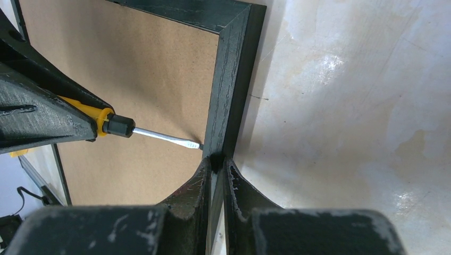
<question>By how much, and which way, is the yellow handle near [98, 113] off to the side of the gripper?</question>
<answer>Should be 7.6 cm left.</answer>
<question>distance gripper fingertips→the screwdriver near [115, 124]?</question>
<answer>About 7.0 cm straight-line.</answer>
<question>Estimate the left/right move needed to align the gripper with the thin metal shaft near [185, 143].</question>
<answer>Just about 2.4 cm left.</answer>
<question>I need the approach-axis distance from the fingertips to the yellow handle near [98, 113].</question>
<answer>1.9 cm ahead.</answer>
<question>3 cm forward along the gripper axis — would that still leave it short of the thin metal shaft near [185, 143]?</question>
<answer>no</answer>
